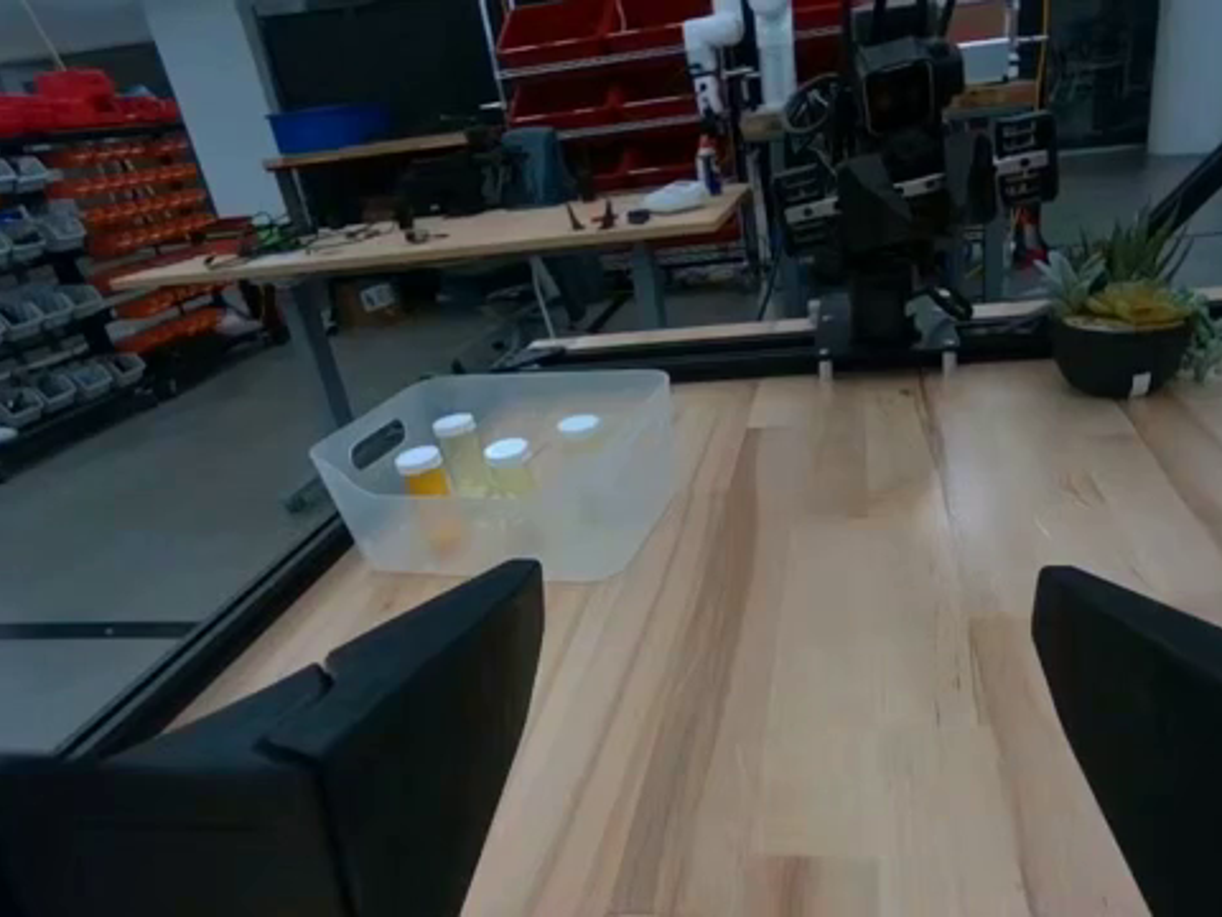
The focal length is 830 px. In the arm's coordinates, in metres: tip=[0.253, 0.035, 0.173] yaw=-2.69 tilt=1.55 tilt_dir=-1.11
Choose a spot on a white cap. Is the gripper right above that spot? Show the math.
White cap: at (507, 454)
Going straight down, the gripper lands: below the picture
Gap right in the picture ≈ -0.156 m
Gap up in the picture ≈ 0.356 m
Picture right, in the arm's axes = (cos(yaw), sin(yaw)) = (cos(-2.69), sin(-2.69)) = (-0.900, -0.436)
Picture up, in the arm's axes = (-sin(yaw), cos(yaw)) = (0.436, -0.900)
Move = gap right × picture right + gap up × picture up = -0.156 × (-0.900, -0.436) + 0.356 × (0.436, -0.900) = (0.296, -0.252) m
Goal = tip + move = (0.253, 0.035) + (0.296, -0.252) = (0.549, -0.217) m
Length of the move = √(0.296² + (-0.252)²) = 0.389 m
Lined up (within 0.02 m)? 0.389 ≥ 0.02, so no
